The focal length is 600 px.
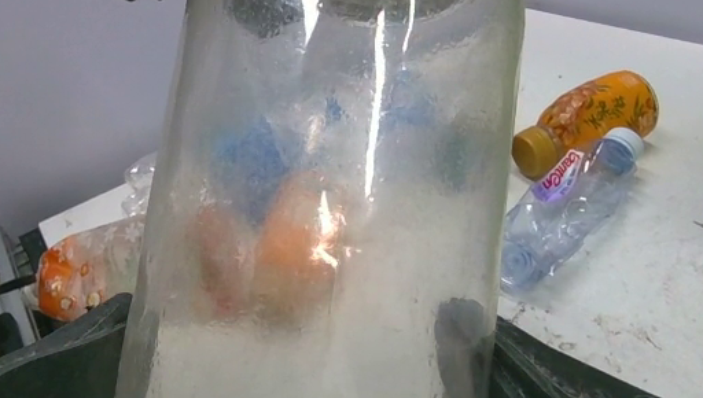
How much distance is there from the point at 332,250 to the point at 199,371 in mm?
28

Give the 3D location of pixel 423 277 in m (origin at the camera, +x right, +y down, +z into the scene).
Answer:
(0.012, 0.013, 0.098)

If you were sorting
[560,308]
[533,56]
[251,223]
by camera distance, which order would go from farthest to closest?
1. [533,56]
2. [560,308]
3. [251,223]

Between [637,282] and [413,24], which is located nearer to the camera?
[413,24]

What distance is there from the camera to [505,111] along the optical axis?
4.57 inches

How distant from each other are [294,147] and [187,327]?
34mm

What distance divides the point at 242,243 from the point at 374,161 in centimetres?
2.5

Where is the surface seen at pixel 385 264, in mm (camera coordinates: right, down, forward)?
(5, 11, 96)

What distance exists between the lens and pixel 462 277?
103 mm

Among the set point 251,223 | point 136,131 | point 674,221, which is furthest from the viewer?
point 136,131

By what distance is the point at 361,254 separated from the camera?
9.5 cm

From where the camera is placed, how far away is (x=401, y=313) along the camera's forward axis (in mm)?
95

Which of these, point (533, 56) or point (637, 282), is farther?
point (533, 56)

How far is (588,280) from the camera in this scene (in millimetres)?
423

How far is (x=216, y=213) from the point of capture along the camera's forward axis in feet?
0.317

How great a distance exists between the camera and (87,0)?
1.961ft

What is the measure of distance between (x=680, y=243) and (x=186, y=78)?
426 millimetres

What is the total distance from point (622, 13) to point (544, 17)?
0.103m

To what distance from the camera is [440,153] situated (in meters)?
0.104

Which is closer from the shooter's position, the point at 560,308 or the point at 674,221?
the point at 560,308

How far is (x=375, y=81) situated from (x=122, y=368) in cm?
6.5

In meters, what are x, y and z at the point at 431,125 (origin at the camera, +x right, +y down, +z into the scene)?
(0.013, -0.012, 0.104)

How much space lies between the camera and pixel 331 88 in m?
0.102
